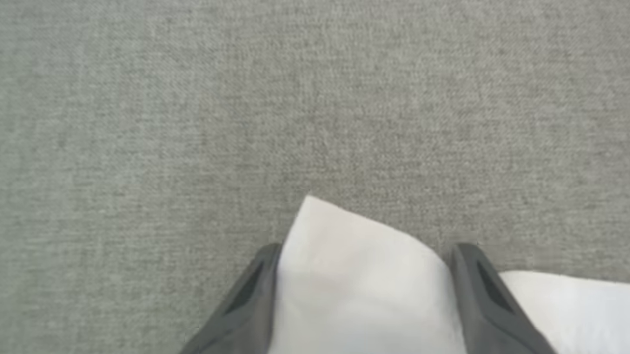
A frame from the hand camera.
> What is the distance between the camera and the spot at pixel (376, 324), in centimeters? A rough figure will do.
It's 9 centimeters away.
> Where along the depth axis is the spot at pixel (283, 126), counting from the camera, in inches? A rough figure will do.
4 inches.
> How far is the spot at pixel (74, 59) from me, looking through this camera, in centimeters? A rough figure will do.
About 12 centimeters.
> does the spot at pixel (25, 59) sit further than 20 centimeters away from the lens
No.
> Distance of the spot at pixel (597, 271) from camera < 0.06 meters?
No.
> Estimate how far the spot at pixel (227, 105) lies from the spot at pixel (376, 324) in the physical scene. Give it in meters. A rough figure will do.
Looks like 0.06 meters.
